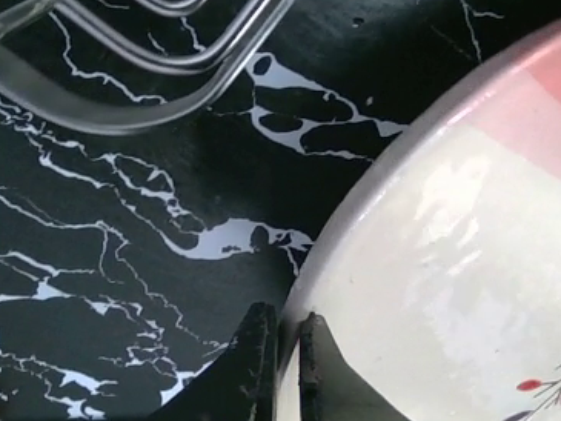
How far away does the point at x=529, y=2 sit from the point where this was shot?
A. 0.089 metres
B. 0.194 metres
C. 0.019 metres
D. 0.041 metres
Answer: B. 0.194 metres
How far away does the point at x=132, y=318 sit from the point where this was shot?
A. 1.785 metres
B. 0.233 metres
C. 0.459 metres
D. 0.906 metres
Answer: B. 0.233 metres
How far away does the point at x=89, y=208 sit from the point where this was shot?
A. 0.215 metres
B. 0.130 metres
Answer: A. 0.215 metres
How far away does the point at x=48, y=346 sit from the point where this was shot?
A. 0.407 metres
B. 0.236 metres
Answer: B. 0.236 metres
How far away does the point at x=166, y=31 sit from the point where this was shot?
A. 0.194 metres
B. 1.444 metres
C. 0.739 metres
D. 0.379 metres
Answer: A. 0.194 metres
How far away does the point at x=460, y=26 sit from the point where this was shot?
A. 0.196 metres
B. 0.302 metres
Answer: A. 0.196 metres
